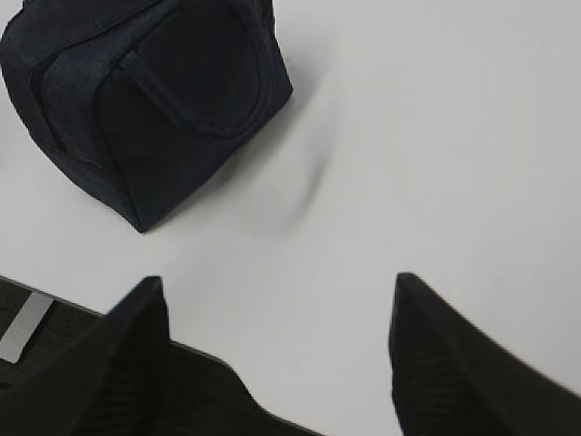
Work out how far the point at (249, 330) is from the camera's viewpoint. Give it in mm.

451 mm

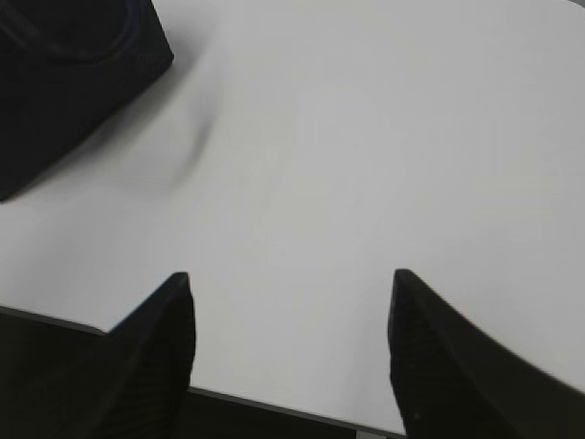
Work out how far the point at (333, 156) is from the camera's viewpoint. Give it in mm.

439 mm

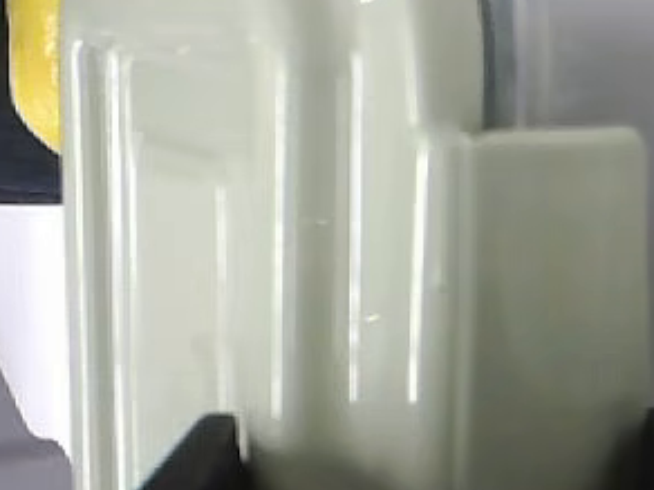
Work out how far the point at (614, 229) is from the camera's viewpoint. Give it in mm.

95 mm

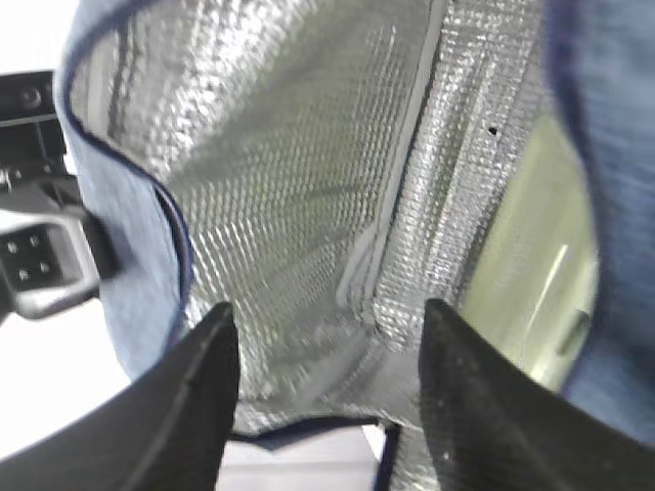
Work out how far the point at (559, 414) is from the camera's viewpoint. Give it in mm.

73 mm

